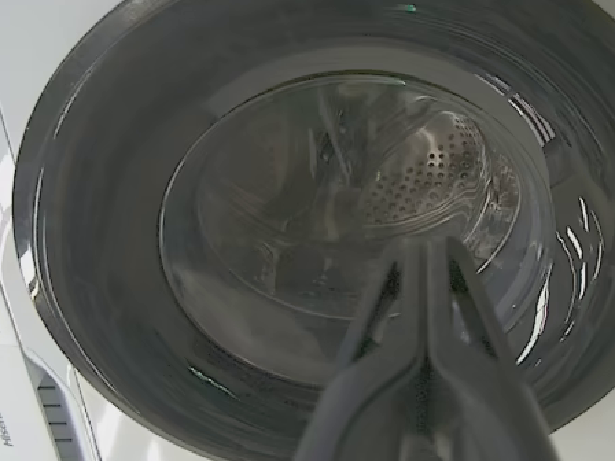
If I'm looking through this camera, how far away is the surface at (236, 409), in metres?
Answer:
0.574
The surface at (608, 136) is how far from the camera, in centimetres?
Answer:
39.3
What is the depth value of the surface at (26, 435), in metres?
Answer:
0.632
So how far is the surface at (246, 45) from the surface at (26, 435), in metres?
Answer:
0.420
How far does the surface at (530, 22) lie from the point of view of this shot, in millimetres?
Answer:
351
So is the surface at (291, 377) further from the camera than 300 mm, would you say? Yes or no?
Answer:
yes
